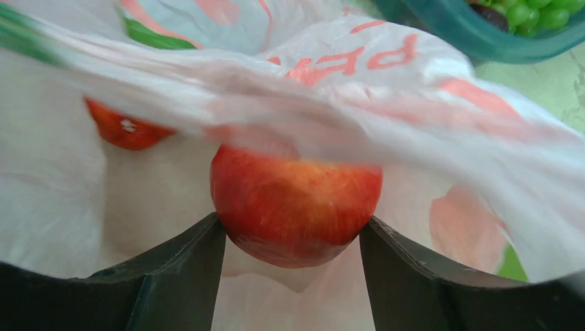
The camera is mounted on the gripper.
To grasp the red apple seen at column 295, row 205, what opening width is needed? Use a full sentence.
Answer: The real width of the red apple seen at column 295, row 205 is roughly 6.1 centimetres.
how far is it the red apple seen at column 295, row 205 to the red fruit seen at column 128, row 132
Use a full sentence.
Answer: The segment joining the red apple seen at column 295, row 205 and the red fruit seen at column 128, row 132 has a length of 14.3 centimetres.
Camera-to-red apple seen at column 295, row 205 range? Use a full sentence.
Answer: Seen from the camera, the red apple seen at column 295, row 205 lies at a depth of 10.3 centimetres.
